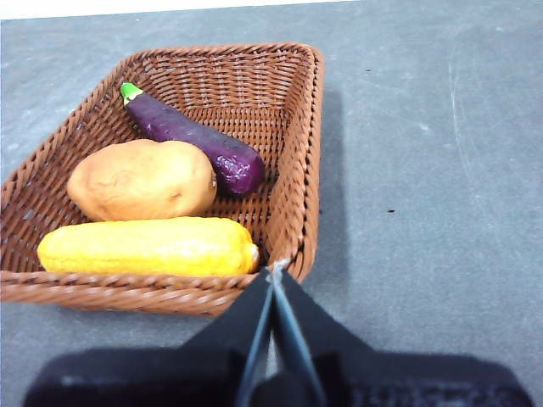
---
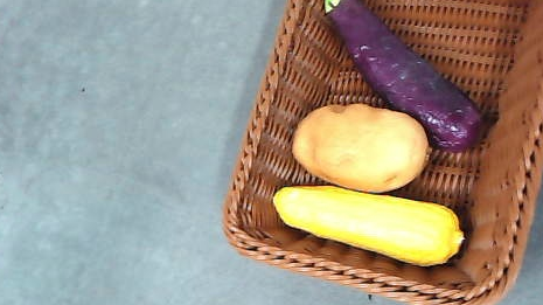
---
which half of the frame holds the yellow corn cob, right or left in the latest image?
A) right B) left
A)

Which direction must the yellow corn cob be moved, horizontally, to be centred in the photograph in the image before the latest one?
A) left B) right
B)

